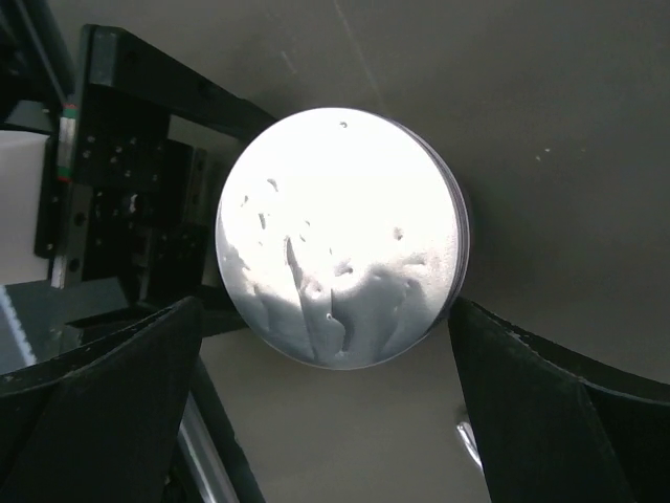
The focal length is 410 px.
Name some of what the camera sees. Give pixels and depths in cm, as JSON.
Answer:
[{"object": "metal lid", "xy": [340, 236], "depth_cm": 13.0}]

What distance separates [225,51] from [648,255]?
251 mm

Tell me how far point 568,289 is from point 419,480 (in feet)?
0.446

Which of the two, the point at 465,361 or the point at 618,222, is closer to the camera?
the point at 465,361

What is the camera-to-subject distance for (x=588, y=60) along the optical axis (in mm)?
183

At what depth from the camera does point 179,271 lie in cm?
22.8

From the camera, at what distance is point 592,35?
0.595 ft

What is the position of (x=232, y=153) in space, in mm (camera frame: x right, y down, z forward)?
(-63, -62, 252)

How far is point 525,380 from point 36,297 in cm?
36.9

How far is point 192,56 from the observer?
25.7 cm

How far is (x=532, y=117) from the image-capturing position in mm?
194

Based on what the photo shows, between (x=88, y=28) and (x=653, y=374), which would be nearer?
(x=88, y=28)

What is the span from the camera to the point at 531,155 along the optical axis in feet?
0.643

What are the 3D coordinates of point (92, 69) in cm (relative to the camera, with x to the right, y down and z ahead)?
(-8.8, -6.7, 14.7)

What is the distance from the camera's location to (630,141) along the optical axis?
0.594 feet

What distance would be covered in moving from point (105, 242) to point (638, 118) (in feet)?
0.806

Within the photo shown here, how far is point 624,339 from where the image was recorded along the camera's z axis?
191 millimetres

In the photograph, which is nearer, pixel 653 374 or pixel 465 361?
pixel 465 361
